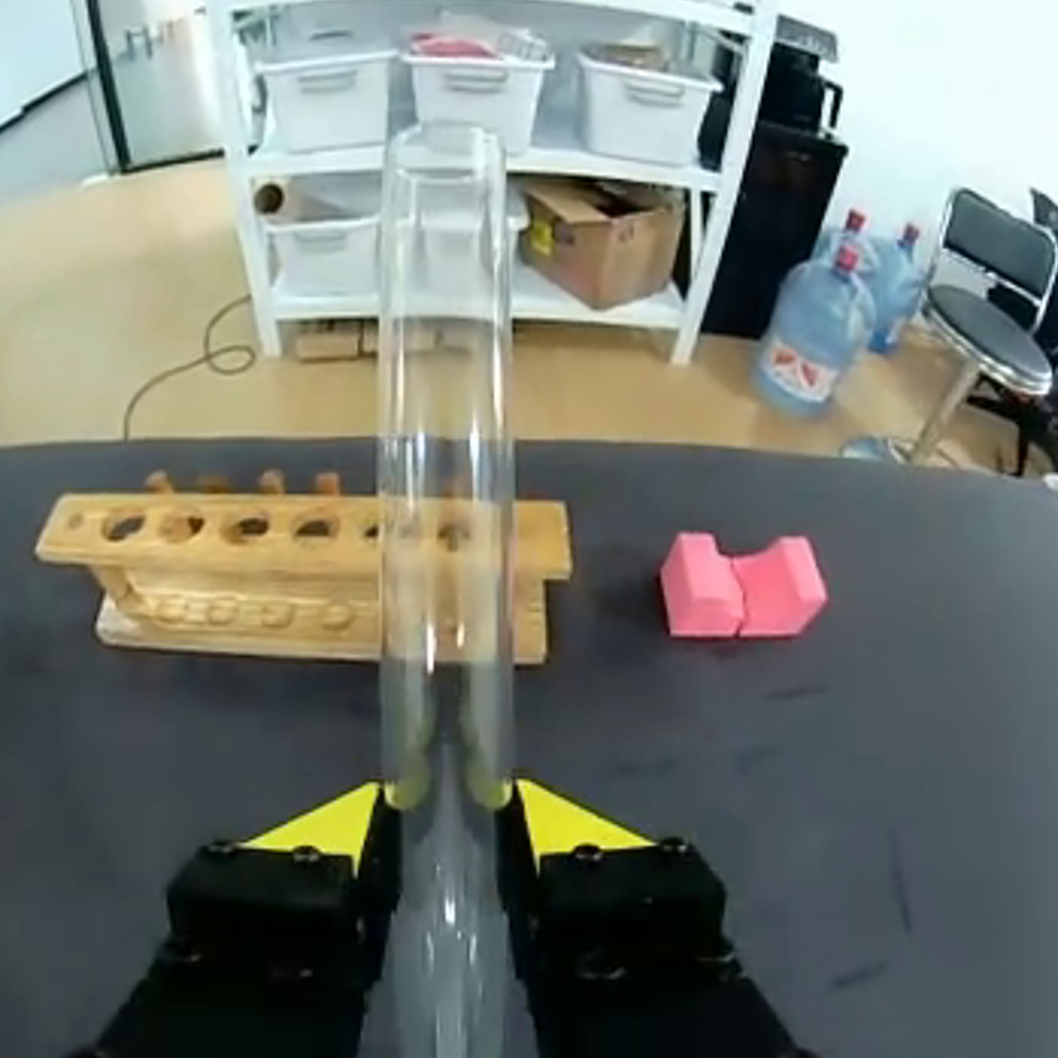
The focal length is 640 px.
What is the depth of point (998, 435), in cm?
165.4
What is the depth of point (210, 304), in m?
1.816
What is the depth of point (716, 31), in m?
1.199
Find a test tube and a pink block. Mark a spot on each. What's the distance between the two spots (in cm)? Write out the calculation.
Test tube: pixel (441, 237), depth ≈ 9.5 cm
Pink block: pixel (698, 580), depth ≈ 30.9 cm
Gap across the image ≈ 13.6 cm
Depth gap = 30.9 - 9.5 = 21.4 cm
Straight-line distance = √(gap across the image² + depth gap²) = √(13.6² + 21.4²) = 25.4 cm
